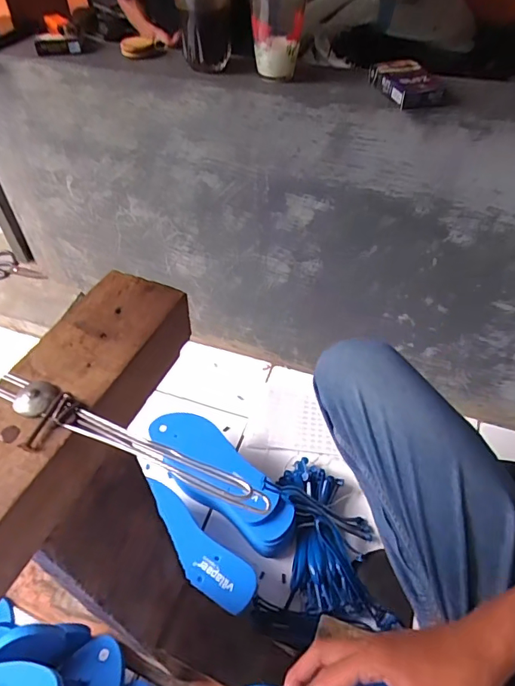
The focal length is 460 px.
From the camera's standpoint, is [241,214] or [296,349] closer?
[241,214]

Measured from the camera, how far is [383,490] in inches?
19.44

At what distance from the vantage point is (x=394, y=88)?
1.736ft

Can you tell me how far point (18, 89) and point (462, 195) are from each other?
0.658 m

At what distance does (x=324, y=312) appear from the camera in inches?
31.44

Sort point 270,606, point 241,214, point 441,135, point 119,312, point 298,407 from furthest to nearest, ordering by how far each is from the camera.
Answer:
1. point 298,407
2. point 241,214
3. point 270,606
4. point 441,135
5. point 119,312

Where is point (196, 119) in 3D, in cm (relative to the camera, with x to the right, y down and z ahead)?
(-8.4, -30.5, 62.9)

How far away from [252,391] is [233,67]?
1.791ft

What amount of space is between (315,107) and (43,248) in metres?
0.652

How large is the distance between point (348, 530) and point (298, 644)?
170 mm

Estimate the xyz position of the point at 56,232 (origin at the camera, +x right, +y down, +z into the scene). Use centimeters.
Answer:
(-39.3, -21.6, 89.9)

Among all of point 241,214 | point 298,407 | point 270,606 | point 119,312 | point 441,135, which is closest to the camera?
point 119,312

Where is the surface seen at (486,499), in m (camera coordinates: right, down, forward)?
(0.220, 0.151, 0.450)

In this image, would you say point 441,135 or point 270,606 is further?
point 270,606

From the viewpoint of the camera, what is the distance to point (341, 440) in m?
0.527

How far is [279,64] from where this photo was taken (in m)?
0.577

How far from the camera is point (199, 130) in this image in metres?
0.638

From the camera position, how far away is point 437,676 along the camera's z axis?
12.89 inches

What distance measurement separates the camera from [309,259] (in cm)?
73.3

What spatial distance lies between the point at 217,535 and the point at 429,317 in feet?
1.567

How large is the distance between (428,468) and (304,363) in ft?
1.508

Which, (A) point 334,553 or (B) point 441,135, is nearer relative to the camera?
(B) point 441,135

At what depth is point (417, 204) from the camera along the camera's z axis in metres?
0.605
